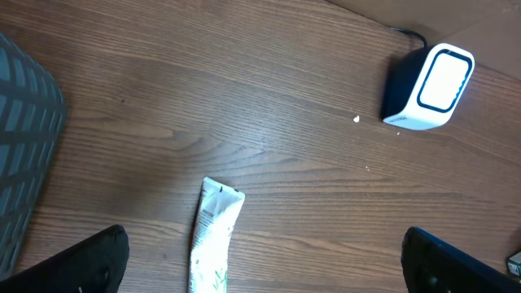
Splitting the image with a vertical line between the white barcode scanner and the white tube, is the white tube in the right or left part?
left

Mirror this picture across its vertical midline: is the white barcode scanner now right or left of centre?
left

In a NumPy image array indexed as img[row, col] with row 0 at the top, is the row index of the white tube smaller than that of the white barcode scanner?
no

